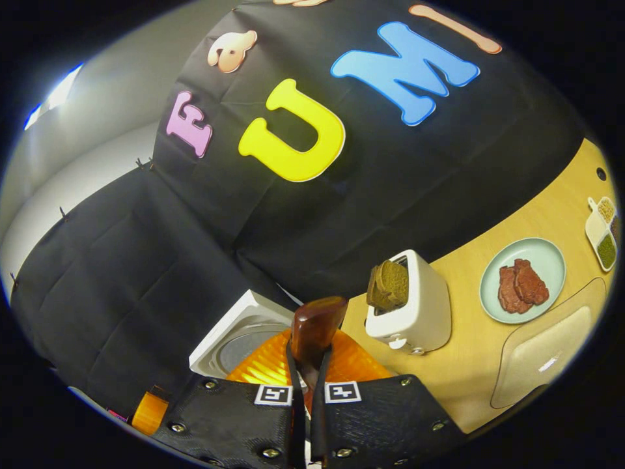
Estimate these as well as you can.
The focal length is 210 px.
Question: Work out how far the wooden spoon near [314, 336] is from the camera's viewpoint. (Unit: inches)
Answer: 3.7 inches.

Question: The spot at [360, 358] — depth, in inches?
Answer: 3.6 inches.

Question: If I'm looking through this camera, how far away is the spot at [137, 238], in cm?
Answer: 80.9 centimetres.

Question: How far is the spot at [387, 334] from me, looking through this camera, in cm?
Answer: 31.4 centimetres.

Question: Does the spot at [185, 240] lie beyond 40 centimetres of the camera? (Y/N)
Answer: Y.

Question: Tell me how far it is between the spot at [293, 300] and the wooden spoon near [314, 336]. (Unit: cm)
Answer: 78.7 centimetres.

